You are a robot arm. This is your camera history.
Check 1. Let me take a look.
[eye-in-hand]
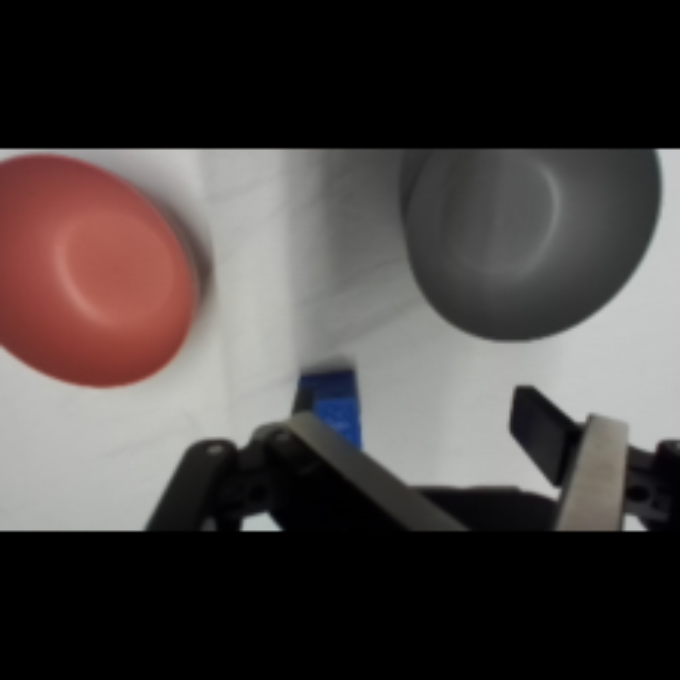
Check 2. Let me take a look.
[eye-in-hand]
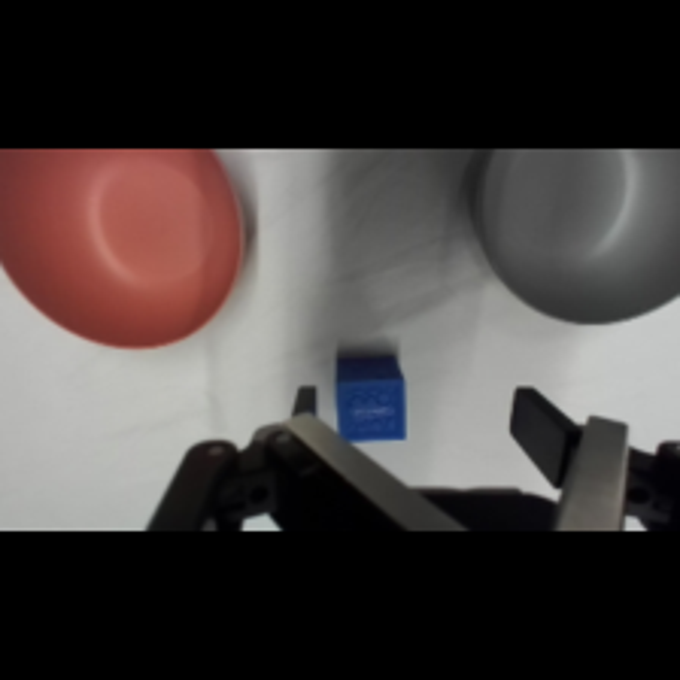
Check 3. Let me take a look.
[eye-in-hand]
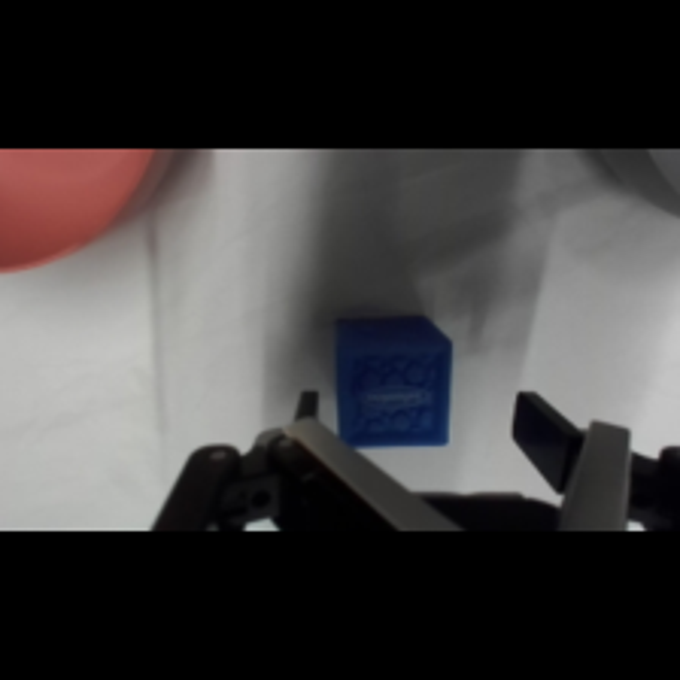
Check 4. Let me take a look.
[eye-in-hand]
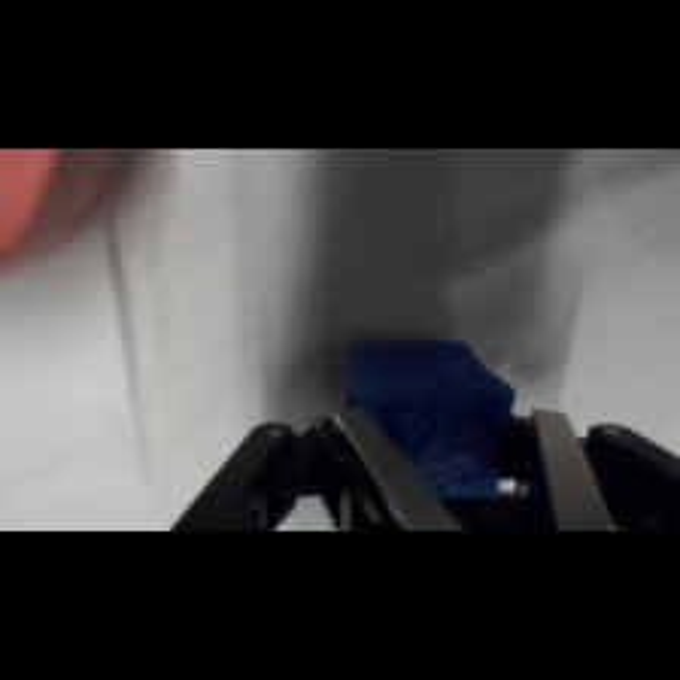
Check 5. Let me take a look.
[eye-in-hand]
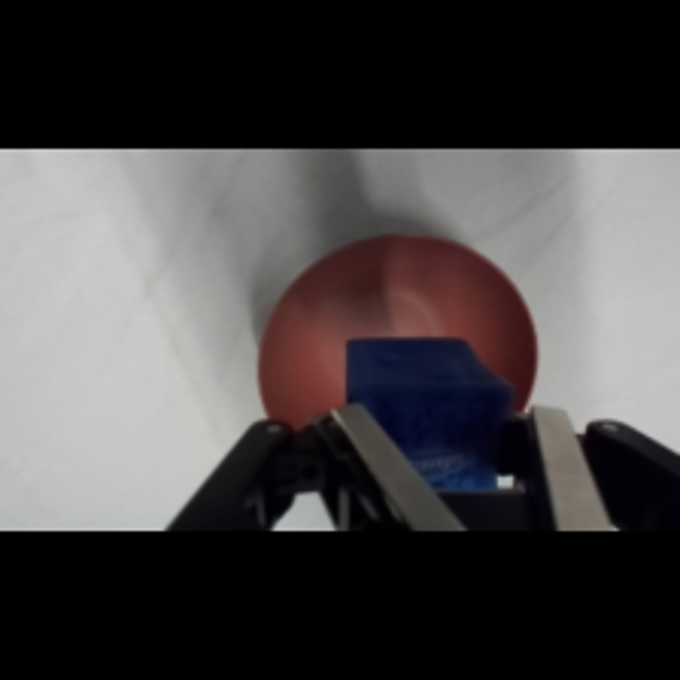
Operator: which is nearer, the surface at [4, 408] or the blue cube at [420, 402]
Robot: the blue cube at [420, 402]
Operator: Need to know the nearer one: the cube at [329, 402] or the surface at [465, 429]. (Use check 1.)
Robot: the cube at [329, 402]
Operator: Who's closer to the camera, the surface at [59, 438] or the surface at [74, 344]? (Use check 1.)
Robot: the surface at [74, 344]
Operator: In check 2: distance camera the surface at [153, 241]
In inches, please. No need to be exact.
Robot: about 12in
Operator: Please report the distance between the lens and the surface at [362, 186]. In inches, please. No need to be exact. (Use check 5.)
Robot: about 10in
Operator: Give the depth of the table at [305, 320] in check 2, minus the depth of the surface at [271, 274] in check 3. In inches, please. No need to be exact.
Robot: 5in
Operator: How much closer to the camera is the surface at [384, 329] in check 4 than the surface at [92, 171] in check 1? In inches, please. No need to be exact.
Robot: 3in
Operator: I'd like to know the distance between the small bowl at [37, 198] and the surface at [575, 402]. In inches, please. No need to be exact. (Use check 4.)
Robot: about 10in
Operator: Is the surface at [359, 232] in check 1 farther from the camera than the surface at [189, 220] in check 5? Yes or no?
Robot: yes
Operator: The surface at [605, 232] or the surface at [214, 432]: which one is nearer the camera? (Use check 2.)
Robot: the surface at [605, 232]
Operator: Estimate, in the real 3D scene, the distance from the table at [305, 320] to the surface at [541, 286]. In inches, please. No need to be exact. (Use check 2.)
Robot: about 8in
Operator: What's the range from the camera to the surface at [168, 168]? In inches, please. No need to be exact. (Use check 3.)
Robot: about 8in
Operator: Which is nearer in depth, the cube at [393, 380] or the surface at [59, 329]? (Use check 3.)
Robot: the cube at [393, 380]
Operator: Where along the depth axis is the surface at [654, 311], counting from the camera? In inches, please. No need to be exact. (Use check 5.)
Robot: about 11in
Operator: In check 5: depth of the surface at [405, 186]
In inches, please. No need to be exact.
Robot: about 10in
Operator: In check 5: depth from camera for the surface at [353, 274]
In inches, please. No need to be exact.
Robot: about 10in
